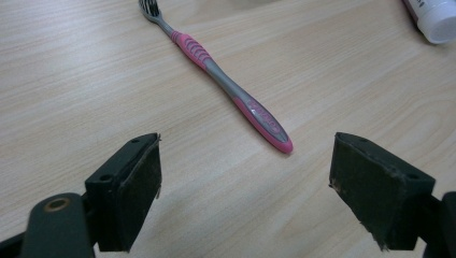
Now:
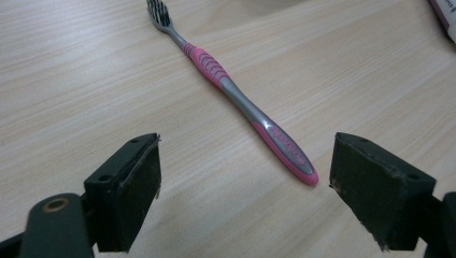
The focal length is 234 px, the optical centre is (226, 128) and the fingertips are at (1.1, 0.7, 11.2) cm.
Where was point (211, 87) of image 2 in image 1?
[196, 69]
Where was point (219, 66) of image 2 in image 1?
[203, 49]
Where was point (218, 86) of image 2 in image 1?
[202, 67]
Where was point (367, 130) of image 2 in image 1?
[340, 108]
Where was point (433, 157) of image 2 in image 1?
[401, 131]
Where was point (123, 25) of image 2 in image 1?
[114, 15]
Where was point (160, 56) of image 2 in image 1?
[149, 43]
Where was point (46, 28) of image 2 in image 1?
[42, 17]
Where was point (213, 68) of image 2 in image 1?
[197, 51]
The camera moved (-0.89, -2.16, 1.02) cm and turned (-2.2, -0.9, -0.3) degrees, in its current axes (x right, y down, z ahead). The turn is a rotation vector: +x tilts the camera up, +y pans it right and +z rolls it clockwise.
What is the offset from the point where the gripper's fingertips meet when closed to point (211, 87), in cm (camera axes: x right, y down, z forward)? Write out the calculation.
In image 1: (196, 69)
Lens distortion: small
Corrected for the turn = (196, 69) rotated by (2.2, 0.9, 0.3) degrees = (200, 59)
Shift in y = 59 - 87 = -28 px
Pixels from centre = 59 - 128 = -69 px
Depth = (focal length * move down - pixels from centre * move ahead) / shift = (234 * (-2.16) - (-69) * 1.02) / (-28) = (-505.44 - (-70.38)) / (-28) = -435.06 / (-28) = 15.5 cm
Right of the camera = (x - centre x) * depth / focal length = (211 - 226) * 15.5 / 234 = -1.0 cm
Down from the camera = (y - centre y) * depth / focal length = (87 - 128) * 15.5 / 234 = -2.7 cm
Offset = (right, down, depth) - fingertips = (-1.0, -2.7, 15.5) - (1.1, 0.7, 11.2) = (-2.1, -3.4, 4.3) cm
If I closed now, would that point be between the fingertips? no
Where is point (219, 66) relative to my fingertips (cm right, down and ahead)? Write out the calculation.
In image 1: (203, 49)
Lens distortion: small
Corrected for the turn = (203, 49) rotated by (2.2, 0.9, 0.3) degrees = (207, 39)
Shift in y = 39 - 66 = -27 px
Pixels from centre = 39 - 128 = -89 px
Depth = (focal length * move down - pixels from centre * move ahead) / shift = (234 * (-2.16) - (-89) * 1.02) / (-27) = (-505.44 - (-90.78)) / (-27) = -414.66 / (-27) = 15.4 cm
Right of the camera = (x - centre x) * depth / focal length = (219 - 226) * 15.4 / 234 = -0.5 cm
Down from the camera = (y - centre y) * depth / focal length = (66 - 128) * 15.4 / 234 = -4.1 cm
Offset = (right, down, depth) - fingertips = (-0.5, -4.1, 15.4) - (1.1, 0.7, 11.2) = (-1.6, -4.8, 4.2) cm
If I closed now, would that point be between the fingertips? no
